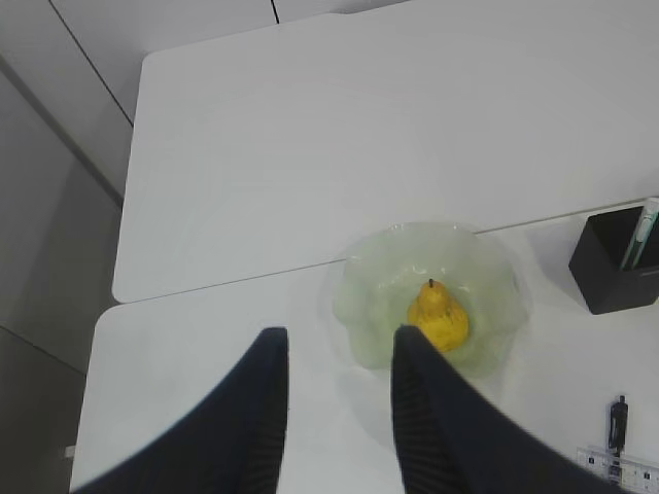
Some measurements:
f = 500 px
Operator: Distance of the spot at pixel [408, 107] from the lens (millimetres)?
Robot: 861 millimeters.
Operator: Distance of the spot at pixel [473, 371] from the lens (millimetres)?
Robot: 555 millimeters.
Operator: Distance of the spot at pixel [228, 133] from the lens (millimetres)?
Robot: 903 millimeters.
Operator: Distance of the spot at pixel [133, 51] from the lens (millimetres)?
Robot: 1084 millimeters.
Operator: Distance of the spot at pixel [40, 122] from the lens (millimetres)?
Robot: 1169 millimeters.
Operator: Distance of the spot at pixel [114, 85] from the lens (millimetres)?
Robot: 1149 millimeters.
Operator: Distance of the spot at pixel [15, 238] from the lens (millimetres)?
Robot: 1107 millimeters.
